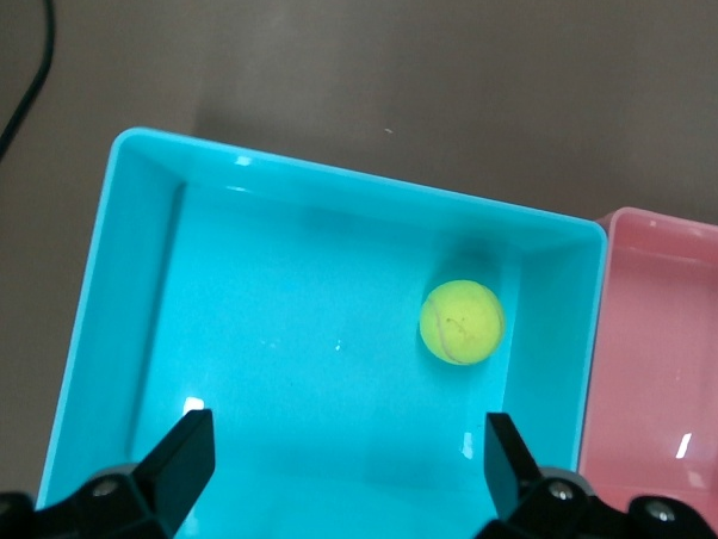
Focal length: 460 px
Where is the yellow-green tennis ball left-right relative to the gripper fingers, and how far?
Answer:
Right by 69 mm
Before grasping the blue bin at pixel <258, 283>, what lateral and vertical alignment move is needed?
Answer:
Left by 88 mm / up by 13 mm
how far ahead of the gripper tips is the pink bin at pixel <674, 416> along its axis
Answer:
Approx. 252 mm
Measure the sideways offset of the pink bin at pixel <674, 416> from the jaws.
Answer:
Right by 286 mm
